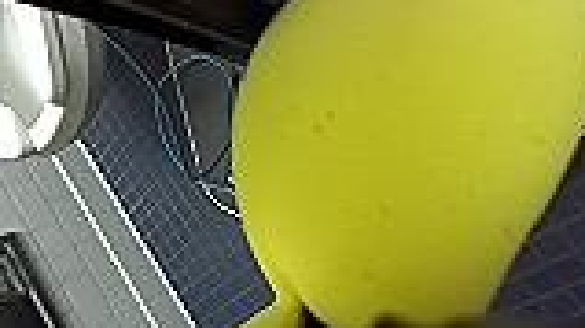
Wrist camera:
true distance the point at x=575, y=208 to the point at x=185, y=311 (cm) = 96.6
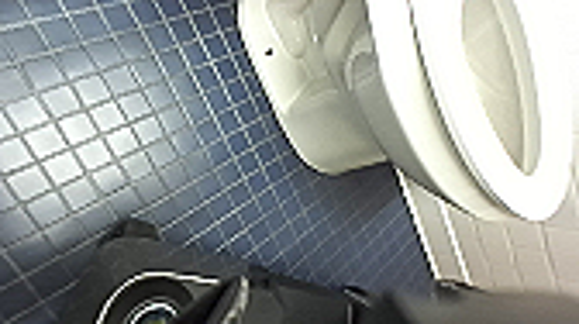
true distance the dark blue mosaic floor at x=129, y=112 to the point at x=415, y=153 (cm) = 50.4
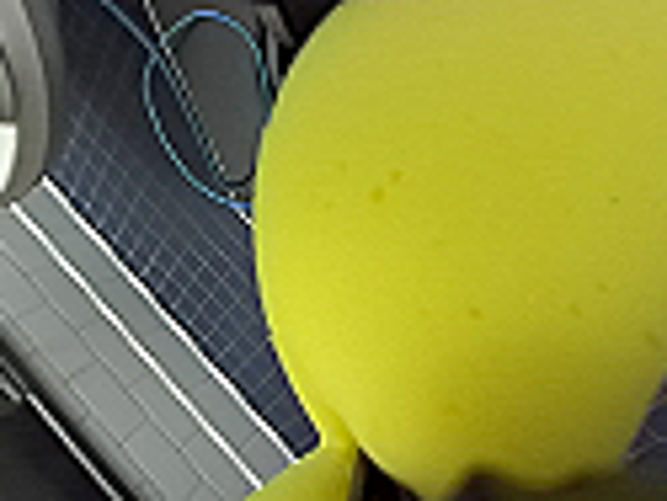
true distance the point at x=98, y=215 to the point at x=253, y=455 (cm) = 63.8
